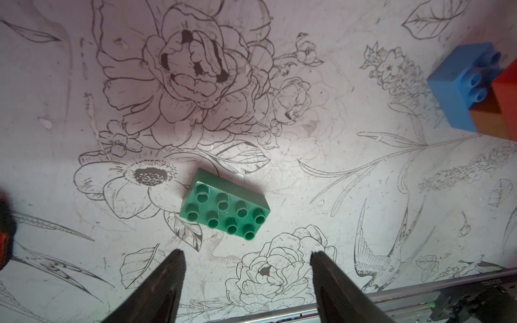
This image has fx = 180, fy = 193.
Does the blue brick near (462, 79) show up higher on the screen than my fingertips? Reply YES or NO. YES.
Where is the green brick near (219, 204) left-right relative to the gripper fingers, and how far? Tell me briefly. Looks like 0.9 inches to the left.
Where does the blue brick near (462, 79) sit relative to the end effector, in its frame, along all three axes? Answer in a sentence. You'd move 6.2 inches to the right, 3.0 inches up and 3.2 inches forward.
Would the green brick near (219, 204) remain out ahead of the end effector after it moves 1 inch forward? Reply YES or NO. YES
